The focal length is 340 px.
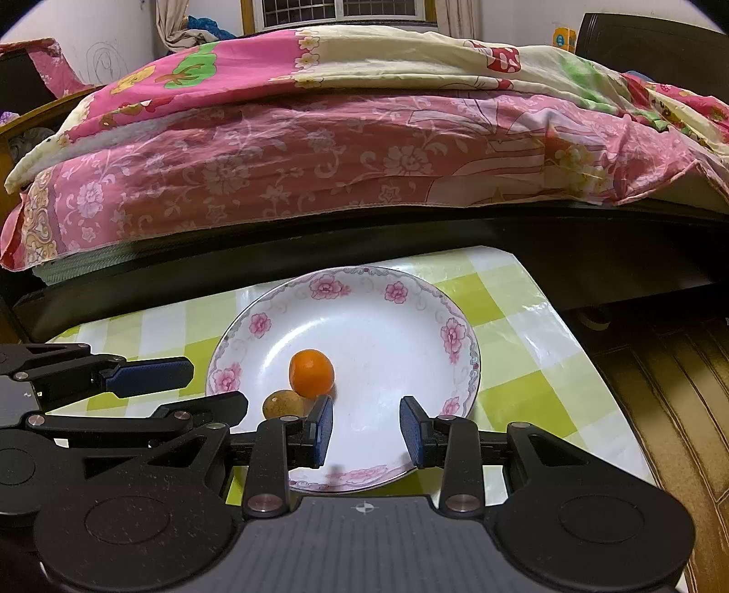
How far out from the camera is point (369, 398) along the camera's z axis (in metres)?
0.221

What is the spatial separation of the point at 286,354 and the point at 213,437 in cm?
17.2

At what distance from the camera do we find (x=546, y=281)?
1.229 feet

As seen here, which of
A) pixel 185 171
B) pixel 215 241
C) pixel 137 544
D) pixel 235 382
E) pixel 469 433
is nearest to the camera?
pixel 137 544

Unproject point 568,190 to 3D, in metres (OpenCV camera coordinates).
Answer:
(0.219, -0.142, 0.300)

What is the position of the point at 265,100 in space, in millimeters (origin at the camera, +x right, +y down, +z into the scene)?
(-97, -210, 261)

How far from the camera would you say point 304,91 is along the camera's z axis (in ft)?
0.854

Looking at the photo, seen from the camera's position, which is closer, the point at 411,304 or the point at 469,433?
the point at 469,433

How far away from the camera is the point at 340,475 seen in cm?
17.4

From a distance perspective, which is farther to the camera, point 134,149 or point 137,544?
point 134,149

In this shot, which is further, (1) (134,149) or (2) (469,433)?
(1) (134,149)

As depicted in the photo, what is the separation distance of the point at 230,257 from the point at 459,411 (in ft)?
0.801

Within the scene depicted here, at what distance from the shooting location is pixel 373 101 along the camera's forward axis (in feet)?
0.858

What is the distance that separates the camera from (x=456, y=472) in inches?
2.67

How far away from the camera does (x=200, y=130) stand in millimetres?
252

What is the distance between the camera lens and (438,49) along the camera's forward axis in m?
0.266

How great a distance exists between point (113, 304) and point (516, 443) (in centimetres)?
40.4

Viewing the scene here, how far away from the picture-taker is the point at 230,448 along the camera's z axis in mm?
86

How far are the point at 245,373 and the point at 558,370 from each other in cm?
23.2

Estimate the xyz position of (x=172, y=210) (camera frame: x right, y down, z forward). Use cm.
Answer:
(-18.5, -10.4, 26.9)

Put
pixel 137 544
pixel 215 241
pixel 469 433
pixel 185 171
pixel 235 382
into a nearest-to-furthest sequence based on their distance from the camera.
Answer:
pixel 137 544 → pixel 469 433 → pixel 235 382 → pixel 185 171 → pixel 215 241

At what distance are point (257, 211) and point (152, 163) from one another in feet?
0.395

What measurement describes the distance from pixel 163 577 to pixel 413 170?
309mm
